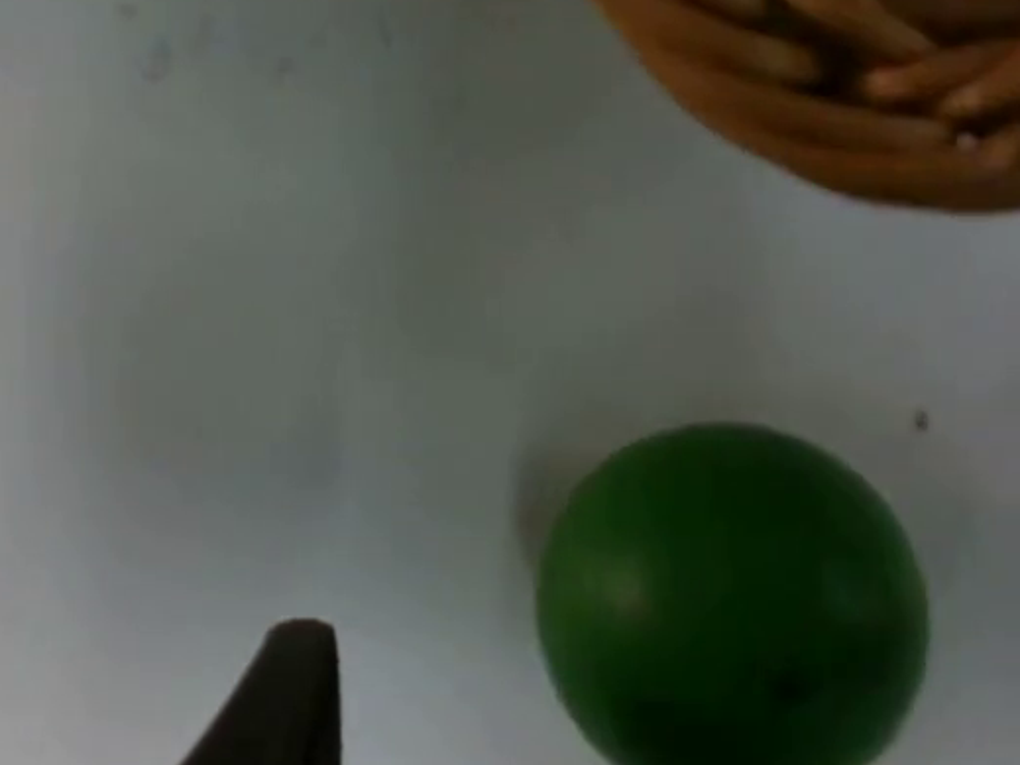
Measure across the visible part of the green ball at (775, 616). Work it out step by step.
True size ≈ 4.3 cm
Edge pixels: (537, 616), (928, 616)
Size in the image = 928 - 537 = 391 px
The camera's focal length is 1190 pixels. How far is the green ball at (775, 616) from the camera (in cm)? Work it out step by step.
Distance from the camera = focal length × true size / size in the image = 1190 × 4.3 / 391 = 13.1 cm
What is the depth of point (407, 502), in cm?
16.2
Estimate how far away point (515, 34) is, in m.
0.16
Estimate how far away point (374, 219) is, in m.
0.16
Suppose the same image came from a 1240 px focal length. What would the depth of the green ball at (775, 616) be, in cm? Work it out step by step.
Distance from the camera = focal length × true size / size in the image = 1240 × 4.3 / 391 = 13.6 cm
